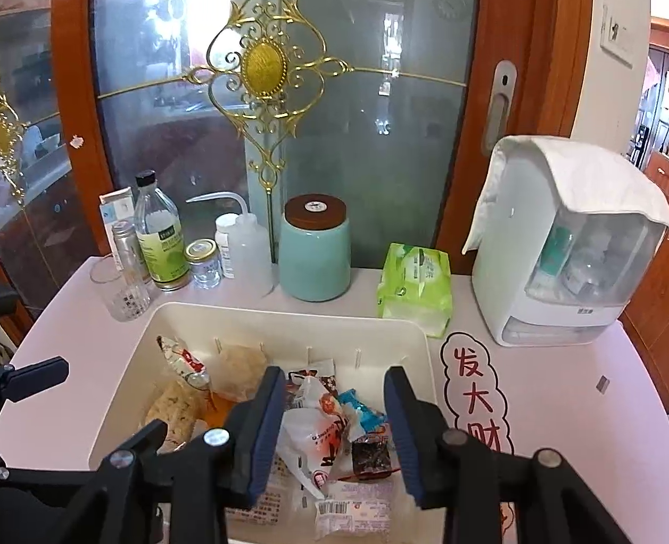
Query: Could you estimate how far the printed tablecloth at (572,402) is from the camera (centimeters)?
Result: 34.6 centimeters
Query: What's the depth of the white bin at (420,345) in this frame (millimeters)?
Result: 336 millimeters
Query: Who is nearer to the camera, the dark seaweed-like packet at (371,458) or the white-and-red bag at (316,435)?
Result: the white-and-red bag
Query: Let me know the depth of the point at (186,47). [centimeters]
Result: 35.6 centimeters
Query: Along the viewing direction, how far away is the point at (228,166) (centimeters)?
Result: 48.2 centimeters
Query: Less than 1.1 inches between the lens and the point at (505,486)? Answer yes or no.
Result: no
